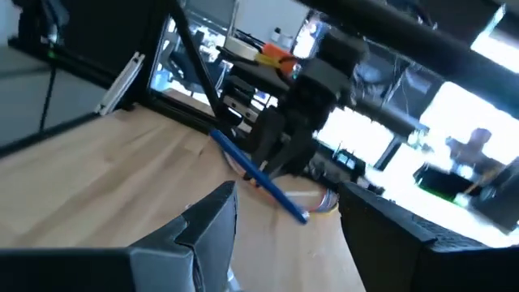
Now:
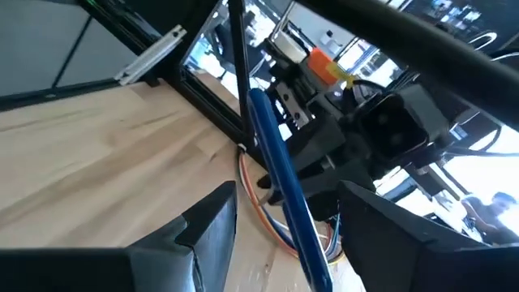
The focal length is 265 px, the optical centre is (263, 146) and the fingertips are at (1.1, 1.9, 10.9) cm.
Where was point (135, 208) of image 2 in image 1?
[147, 201]
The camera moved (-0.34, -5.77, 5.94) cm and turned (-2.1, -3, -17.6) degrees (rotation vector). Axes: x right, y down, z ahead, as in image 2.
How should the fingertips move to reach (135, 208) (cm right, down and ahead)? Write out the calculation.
In image 1: (147, 201)
Lens distortion: small
With the camera's turn undone = (147, 201) rotated by (2.1, 3, 17.6) degrees = (154, 156)
Parallax in y = 156 - 208 = -52 px
Pixels from centre = 156 - 146 = 10 px
Depth = (focal length * move down - pixels from centre * move ahead) / parallax = (265 * (-5.77) - 10 * 5.94) / (-52) = (-1529.05 - 59.4) / (-52) = -1588.45 / (-52) = 30.5 cm
Right of the camera ≈ -15.1 cm
Down from the camera ≈ 7.3 cm
From the fingertips = (right, down, depth) - fingertips = (-15.1, 7.3, 30.5) - (1.1, 1.9, 10.9) = (-16.2, 5.4, 19.6) cm
Between the fingers? no
